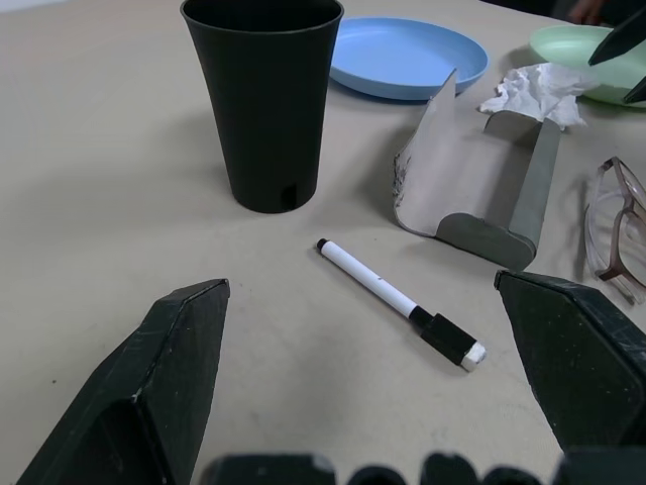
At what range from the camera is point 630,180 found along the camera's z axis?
0.279 m

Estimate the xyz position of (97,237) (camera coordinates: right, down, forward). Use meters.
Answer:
(-0.131, -0.004, 0.228)

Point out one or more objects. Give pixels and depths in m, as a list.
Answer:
- black-capped marker [399, 299]: 0.201 m
- black cup [264, 96]: 0.188 m

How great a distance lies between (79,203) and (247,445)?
0.598ft

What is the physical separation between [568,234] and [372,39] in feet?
1.049

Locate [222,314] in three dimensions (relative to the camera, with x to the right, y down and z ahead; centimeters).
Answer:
(-2.6, 1.8, 10.4)

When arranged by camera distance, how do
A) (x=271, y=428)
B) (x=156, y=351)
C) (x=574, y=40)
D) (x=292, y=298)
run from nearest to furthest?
1. (x=156, y=351)
2. (x=271, y=428)
3. (x=292, y=298)
4. (x=574, y=40)

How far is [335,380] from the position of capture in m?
0.182

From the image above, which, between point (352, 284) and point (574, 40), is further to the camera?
point (574, 40)

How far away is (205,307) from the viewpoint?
87 mm

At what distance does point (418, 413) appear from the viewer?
175mm

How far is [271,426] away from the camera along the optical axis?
16.6 centimetres

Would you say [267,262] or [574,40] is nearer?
[267,262]

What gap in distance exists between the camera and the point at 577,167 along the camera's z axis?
311mm

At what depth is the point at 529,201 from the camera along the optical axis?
0.234 meters

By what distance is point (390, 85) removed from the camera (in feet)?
1.125

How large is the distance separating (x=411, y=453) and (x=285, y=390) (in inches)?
2.32

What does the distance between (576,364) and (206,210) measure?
0.218 m
